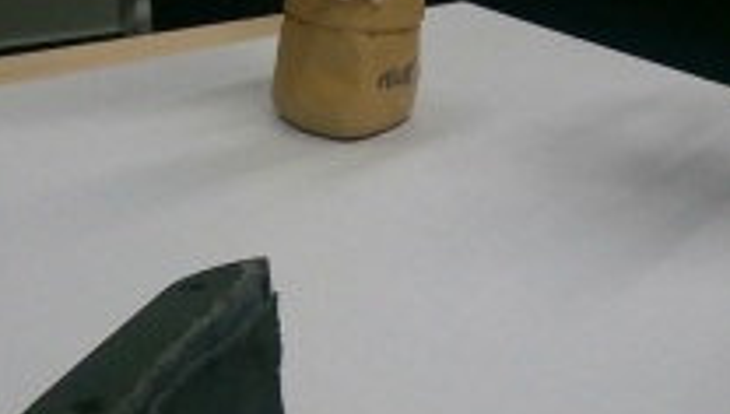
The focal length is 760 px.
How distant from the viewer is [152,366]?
7.2 centimetres

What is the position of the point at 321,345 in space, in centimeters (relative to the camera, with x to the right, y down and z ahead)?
(-1.4, 4.9, 27.4)

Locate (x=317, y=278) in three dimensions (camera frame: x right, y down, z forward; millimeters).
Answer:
(-17, 29, 310)

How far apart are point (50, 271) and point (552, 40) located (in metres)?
0.463

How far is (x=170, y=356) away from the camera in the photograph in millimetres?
74

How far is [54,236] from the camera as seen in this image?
0.327 metres

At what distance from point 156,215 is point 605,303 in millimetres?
193

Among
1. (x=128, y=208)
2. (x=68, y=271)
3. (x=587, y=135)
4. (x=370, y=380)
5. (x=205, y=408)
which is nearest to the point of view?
(x=205, y=408)

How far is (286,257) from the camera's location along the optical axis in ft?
1.058

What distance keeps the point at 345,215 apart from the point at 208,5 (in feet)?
6.579

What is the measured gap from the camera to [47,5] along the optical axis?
1.867 m

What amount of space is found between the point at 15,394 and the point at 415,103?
0.977 ft

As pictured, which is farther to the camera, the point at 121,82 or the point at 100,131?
the point at 121,82

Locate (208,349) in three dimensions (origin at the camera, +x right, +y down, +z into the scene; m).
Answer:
(-0.015, 0.014, 0.079)

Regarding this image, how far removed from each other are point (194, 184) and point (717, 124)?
35.1 centimetres

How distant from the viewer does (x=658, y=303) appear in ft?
1.008

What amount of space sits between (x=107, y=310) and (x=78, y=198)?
3.32 inches

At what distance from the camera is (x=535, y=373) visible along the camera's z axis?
264mm

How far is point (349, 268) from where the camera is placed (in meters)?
0.318

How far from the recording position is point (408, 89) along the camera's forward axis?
1.447 ft

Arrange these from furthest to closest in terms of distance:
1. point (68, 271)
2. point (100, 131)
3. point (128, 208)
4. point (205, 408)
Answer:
point (100, 131), point (128, 208), point (68, 271), point (205, 408)

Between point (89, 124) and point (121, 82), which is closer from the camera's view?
point (89, 124)

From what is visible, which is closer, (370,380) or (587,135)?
(370,380)
